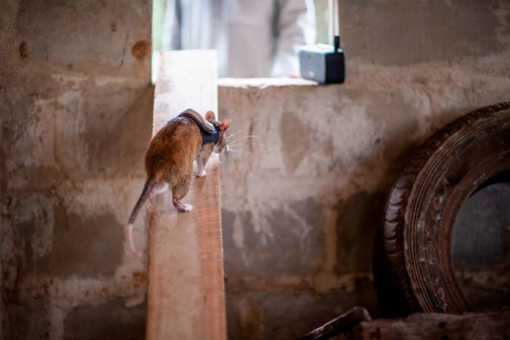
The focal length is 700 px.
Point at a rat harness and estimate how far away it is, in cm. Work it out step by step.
Position in the image: (203, 126)
Edge pixels: (186, 110), (218, 141)
Size in the image = √((218 − 186)² + (141 − 110)²) = 45 px
Actual size ≈ 10.0 cm
Distance from the camera = focal length × actual size / size in the image = 700 × 10.0 / 45 = 155.6 cm
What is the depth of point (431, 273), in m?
1.75
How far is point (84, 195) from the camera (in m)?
1.95
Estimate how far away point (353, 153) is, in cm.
202.6
